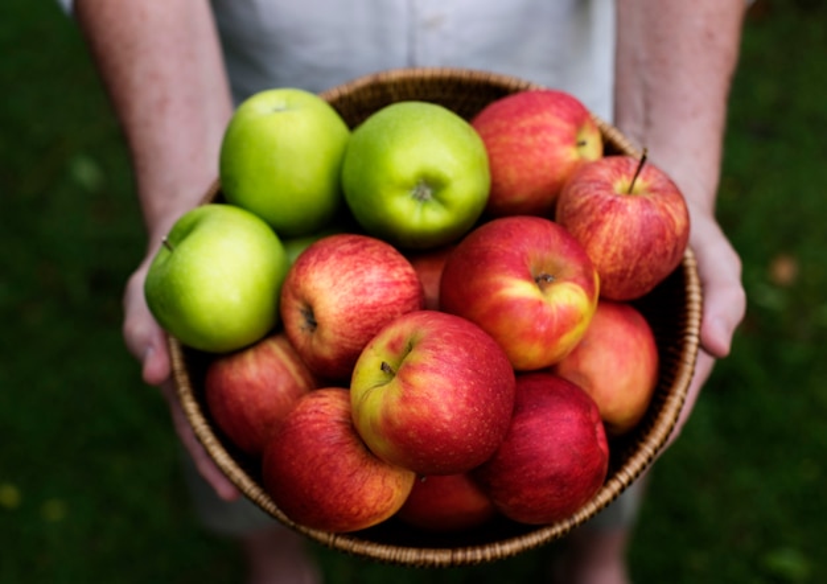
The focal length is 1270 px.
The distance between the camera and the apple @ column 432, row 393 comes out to 58.6 cm.
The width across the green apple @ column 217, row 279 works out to 7.7 cm.
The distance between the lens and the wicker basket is 66.3 cm.
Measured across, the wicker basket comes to 27.0 cm.
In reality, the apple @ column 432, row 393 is 7.7 cm wide.
